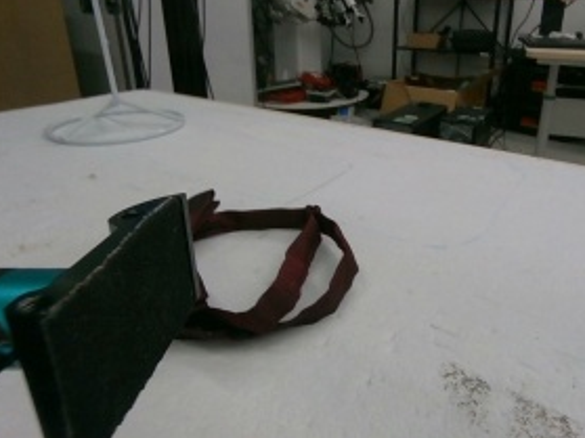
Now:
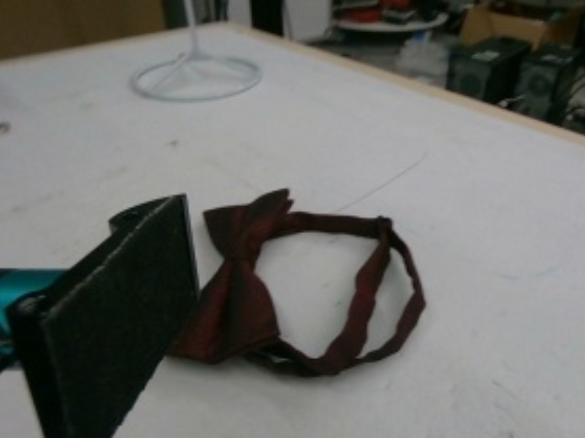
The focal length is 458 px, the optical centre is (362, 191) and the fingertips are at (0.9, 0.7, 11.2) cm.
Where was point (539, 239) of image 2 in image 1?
[463, 217]
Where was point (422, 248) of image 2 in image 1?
[352, 233]
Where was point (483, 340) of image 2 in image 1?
[418, 295]
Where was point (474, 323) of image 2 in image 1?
[409, 284]
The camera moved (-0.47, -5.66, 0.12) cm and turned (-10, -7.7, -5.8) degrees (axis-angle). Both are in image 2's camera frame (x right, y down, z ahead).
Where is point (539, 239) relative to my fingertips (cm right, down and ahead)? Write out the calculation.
Match in image 1: (463, 217)
Lens distortion: small
Corrected for the turn = (463, 217) rotated by (10, 7.7, 5.8) degrees = (531, 150)
Parallax in y = 150 - 239 = -89 px
Pixels from centre = 150 - 191 = -41 px
Depth = (focal length · move down - pixels from centre · move ahead) / parallax = (458 · (-5.66) - (-41) · 0.12) / (-89) = (-2592.28 - (-4.92)) / (-89) = -2587.36 / (-89) = 29.1 cm
Right of the camera = (x - centre x) · depth / focal length = (539 - 362) · 29.1 / 458 = 11.2 cm
Down from the camera = (y - centre y) · depth / focal length = (239 - 191) · 29.1 / 458 = 3.0 cm
From the fingertips = (right, down, depth) - fingertips = (11.2, 3.0, 29.1) - (0.9, 0.7, 11.2) = (10.3, 2.3, 17.9) cm
Would the fingertips close on that exact spot? no
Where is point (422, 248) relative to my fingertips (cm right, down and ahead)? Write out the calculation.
Match in image 1: (352, 233)
Lens distortion: small
Corrected for the turn = (352, 233) rotated by (10, 7.7, 5.8) degrees = (414, 155)
Parallax in y = 155 - 248 = -93 px
Pixels from centre = 155 - 191 = -36 px
Depth = (focal length · move down - pixels from centre · move ahead) / parallax = (458 · (-5.66) - (-36) · 0.12) / (-93) = (-2592.28 - (-4.32)) / (-93) = -2587.96 / (-93) = 27.8 cm
Right of the camera = (x - centre x) · depth / focal length = (422 - 362) · 27.8 / 458 = 3.6 cm
Down from the camera = (y - centre y) · depth / focal length = (248 - 191) · 27.8 / 458 = 3.5 cm
From the fingertips = (right, down, depth) - fingertips = (3.6, 3.5, 27.8) - (0.9, 0.7, 11.2) = (2.7, 2.8, 16.6) cm
Would the fingertips close on that exact spot? no
